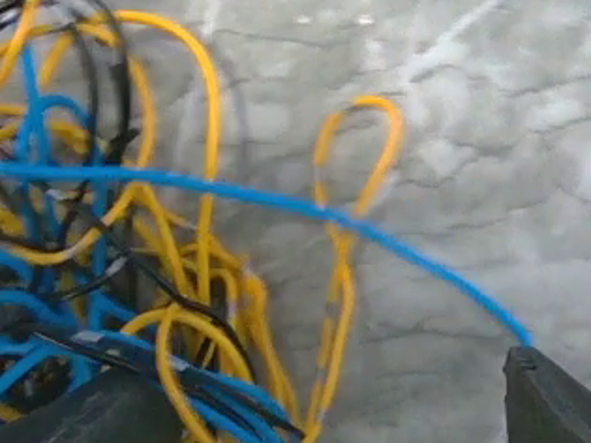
### Give me the range from the camera to the point at x=428, y=415. Tell me briefly.
About 15.9 centimeters.

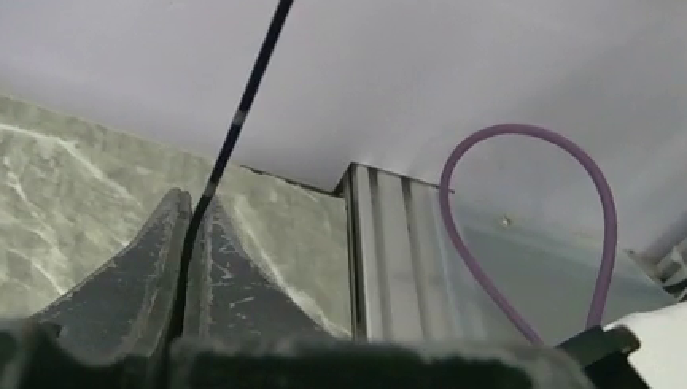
### Give me the range from the camera to the point at x=668, y=356. Tell me briefly.
About 29.1 centimeters.

